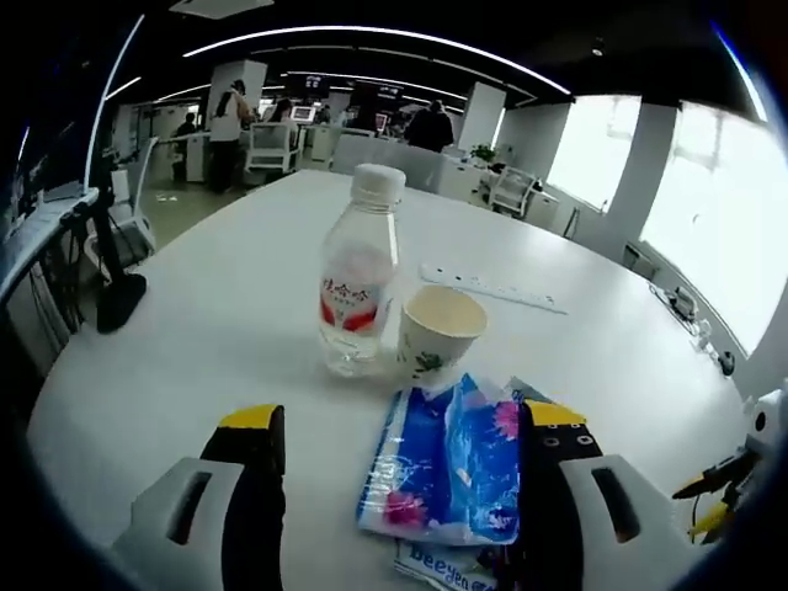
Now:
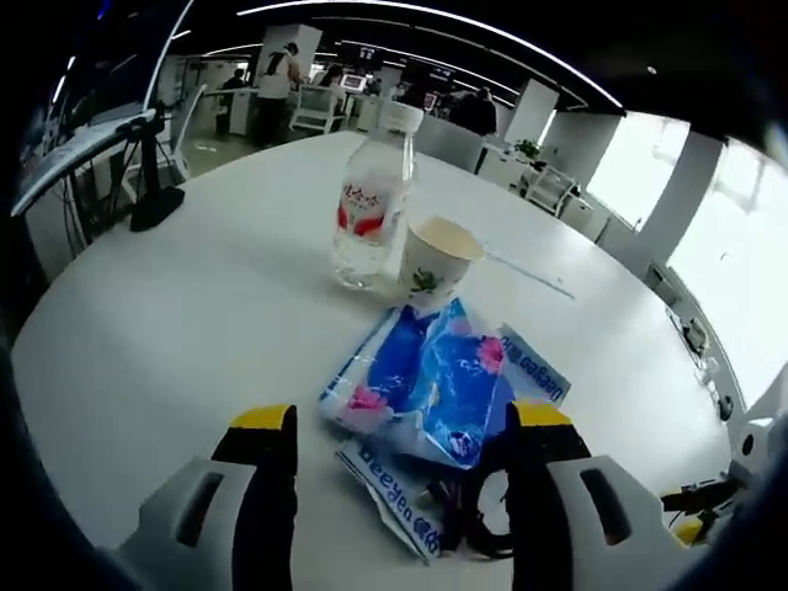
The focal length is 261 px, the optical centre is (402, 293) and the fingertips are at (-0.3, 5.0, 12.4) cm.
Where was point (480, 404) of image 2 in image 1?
[509, 472]
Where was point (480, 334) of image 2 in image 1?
[495, 401]
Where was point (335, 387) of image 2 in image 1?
[368, 496]
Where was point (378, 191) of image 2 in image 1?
[366, 284]
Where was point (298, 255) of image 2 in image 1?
[283, 344]
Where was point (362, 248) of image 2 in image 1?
[355, 339]
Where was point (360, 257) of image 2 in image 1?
[354, 349]
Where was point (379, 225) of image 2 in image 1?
[372, 319]
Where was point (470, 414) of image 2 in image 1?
[502, 485]
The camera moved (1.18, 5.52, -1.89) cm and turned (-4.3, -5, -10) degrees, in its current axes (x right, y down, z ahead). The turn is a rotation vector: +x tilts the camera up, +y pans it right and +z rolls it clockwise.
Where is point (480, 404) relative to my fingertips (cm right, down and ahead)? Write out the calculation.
Match in image 1: (509, 472)
Lens distortion: too large to triangulate
Estimated depth ≈ 16.9 cm
Right of the camera ≈ 5.6 cm
Down from the camera ≈ 8.0 cm
Offset = (right, down, depth) - fingertips = (5.6, 8.0, 16.9) - (-0.3, 5.0, 12.4) = (5.9, 3.0, 4.5) cm
Is that point where the fingertips would close? no
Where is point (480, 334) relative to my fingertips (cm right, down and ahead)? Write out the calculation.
Match in image 1: (495, 401)
Lens distortion: too large to triangulate
Estimated depth ≈ 21.8 cm
Right of the camera ≈ 6.8 cm
Down from the camera ≈ 3.6 cm
Offset = (right, down, depth) - fingertips = (6.8, 3.6, 21.8) - (-0.3, 5.0, 12.4) = (7.1, -1.4, 9.4) cm
Is that point where the fingertips would close? no
